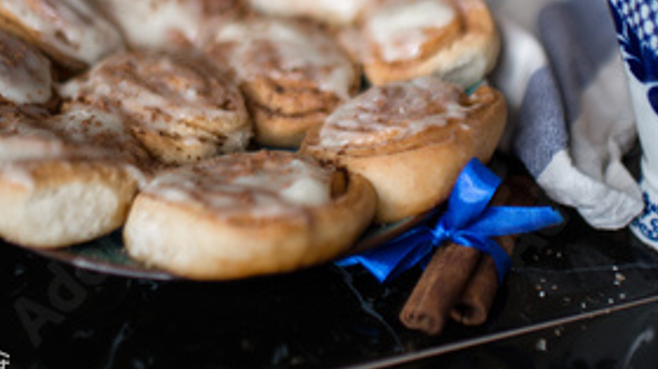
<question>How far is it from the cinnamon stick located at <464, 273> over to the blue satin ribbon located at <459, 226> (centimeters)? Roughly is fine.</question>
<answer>about 2 cm</answer>
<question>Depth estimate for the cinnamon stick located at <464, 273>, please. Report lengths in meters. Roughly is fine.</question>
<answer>about 0.58 m</answer>
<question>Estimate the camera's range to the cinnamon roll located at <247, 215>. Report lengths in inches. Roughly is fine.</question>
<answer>about 22 in</answer>
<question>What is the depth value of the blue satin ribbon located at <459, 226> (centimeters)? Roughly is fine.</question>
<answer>about 60 cm</answer>
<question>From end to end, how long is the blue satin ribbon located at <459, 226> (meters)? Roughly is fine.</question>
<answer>about 0.08 m</answer>
